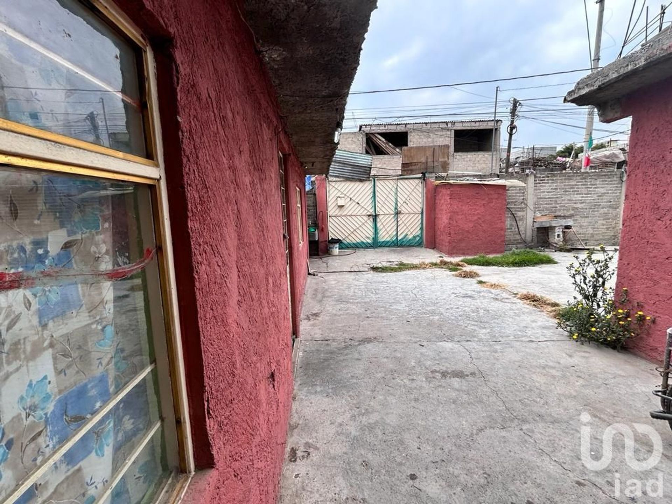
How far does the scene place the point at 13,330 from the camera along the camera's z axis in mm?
444

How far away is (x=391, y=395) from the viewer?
276cm

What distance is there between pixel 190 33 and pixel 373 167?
639 inches

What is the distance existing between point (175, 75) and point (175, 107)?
8 centimetres

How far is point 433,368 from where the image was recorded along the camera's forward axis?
3.21 m

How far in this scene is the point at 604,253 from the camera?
13.1ft

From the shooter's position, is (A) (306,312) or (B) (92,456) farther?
(A) (306,312)

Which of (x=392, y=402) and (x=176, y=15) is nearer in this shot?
(x=176, y=15)

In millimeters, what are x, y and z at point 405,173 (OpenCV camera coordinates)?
(2759, -3136, 12977)

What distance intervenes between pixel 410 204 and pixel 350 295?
6329mm

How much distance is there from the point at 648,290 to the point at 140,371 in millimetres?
4266

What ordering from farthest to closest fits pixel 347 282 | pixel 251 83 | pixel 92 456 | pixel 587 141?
pixel 587 141, pixel 347 282, pixel 251 83, pixel 92 456

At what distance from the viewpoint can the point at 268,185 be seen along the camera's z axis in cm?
209

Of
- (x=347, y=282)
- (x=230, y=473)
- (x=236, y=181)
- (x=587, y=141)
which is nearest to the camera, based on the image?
(x=230, y=473)

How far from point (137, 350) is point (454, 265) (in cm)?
853

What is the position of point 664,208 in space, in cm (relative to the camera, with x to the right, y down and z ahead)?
(301, -40, 298)

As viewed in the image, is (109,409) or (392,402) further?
(392,402)

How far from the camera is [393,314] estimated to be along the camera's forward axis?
4875 millimetres

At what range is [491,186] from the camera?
9.73 metres

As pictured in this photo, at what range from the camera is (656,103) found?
3.02 meters

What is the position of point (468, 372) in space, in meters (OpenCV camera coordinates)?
(1.28, 1.16, 3.12)

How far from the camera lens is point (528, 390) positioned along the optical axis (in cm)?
280

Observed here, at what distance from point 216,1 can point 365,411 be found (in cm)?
263
